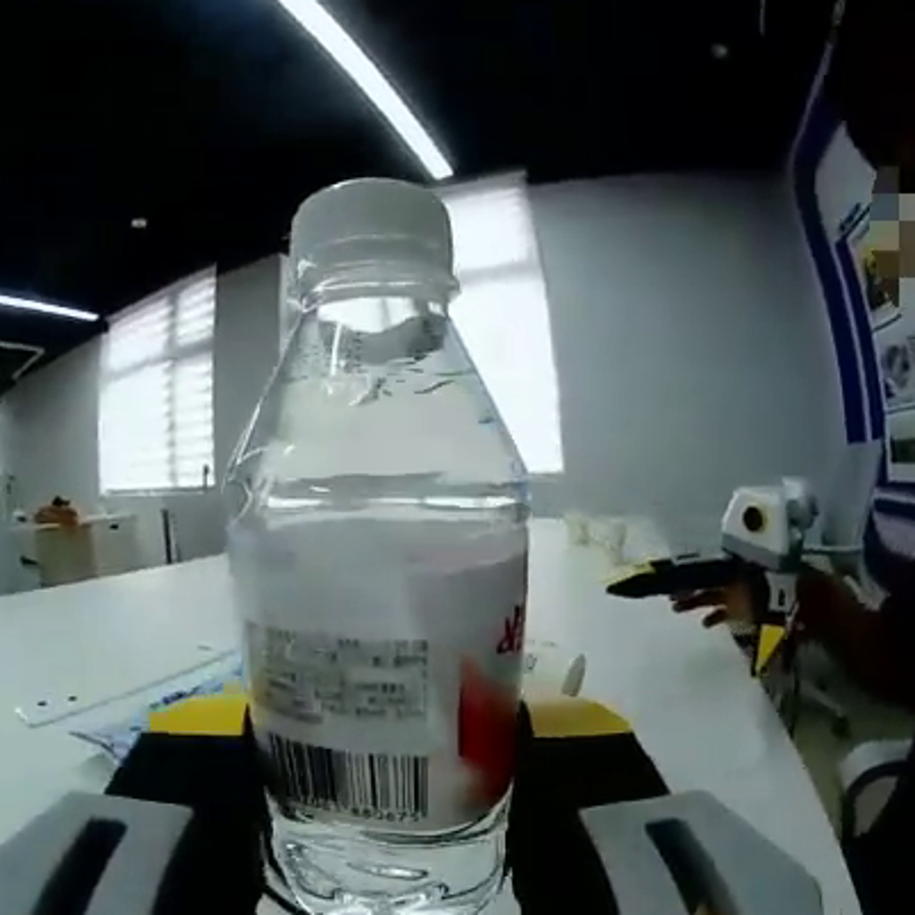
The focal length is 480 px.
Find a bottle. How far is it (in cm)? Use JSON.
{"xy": [376, 479], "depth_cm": 7.3}
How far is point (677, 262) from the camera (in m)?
2.029
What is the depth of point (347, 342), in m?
0.080
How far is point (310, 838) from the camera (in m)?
0.073
